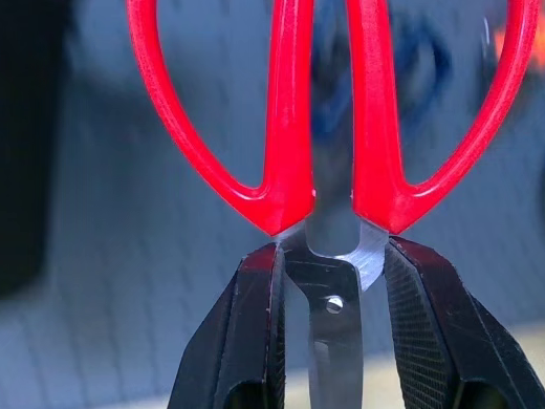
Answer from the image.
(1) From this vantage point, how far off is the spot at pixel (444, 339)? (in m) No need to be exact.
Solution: 0.06 m.
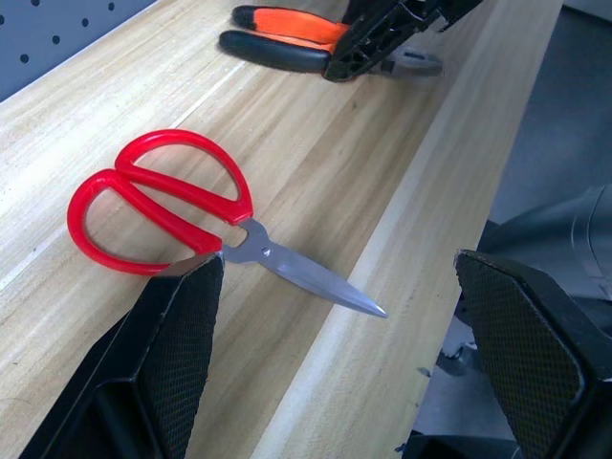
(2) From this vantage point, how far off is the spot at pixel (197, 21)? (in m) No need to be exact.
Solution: 0.29 m.
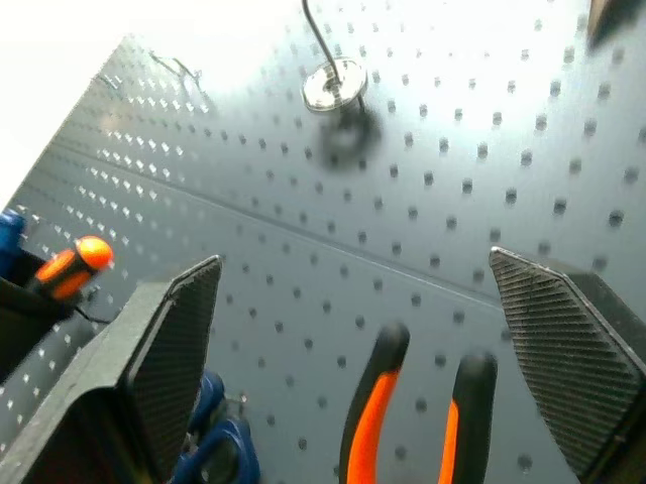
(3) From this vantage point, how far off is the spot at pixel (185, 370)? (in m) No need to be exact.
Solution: 0.08 m.
